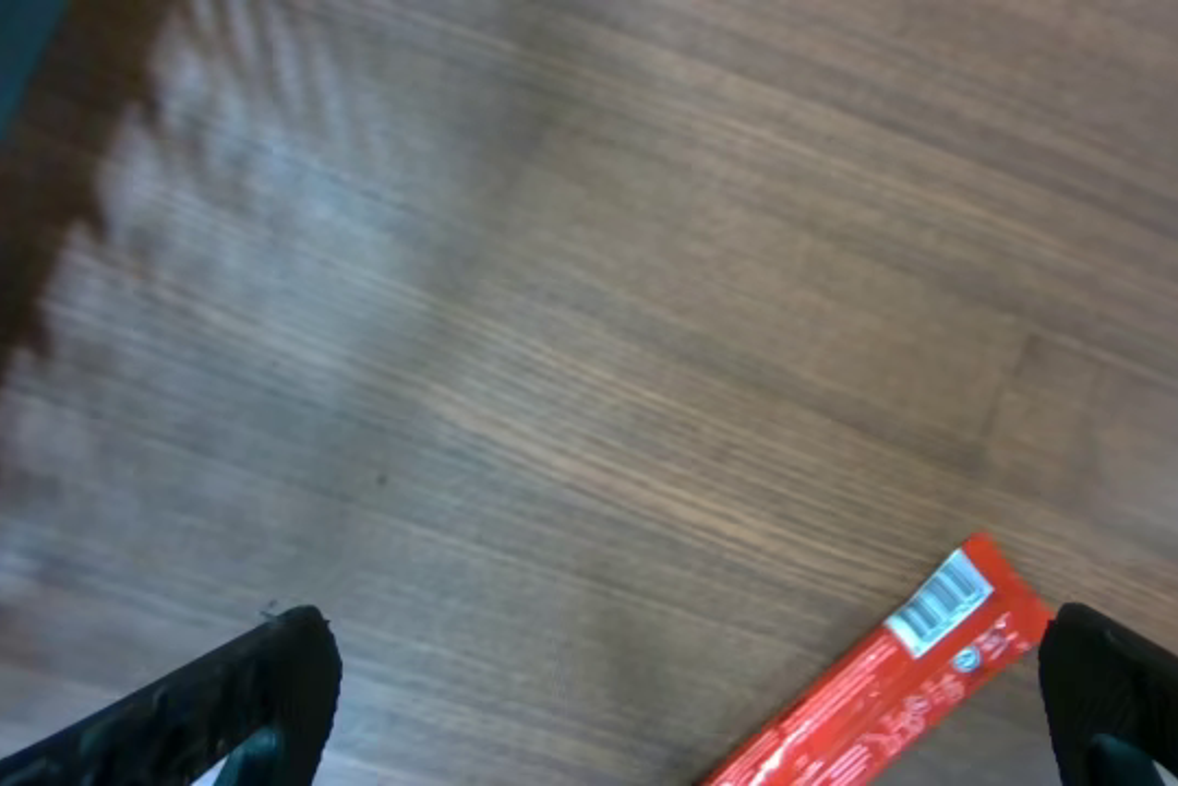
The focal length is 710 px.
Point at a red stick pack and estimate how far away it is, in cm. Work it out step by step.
Location: (976, 618)
Endpoints: (842, 657), (915, 736)
Size in pixels = √((915 - 842)² + (736 - 657)²) = 108 px
Real size ≈ 3.0 cm
Distance = focal length × real size / size in pixels = 710 × 3.0 / 108 = 19.7 cm
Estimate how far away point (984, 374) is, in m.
0.226
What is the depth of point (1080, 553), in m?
0.226
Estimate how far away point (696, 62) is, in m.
0.222
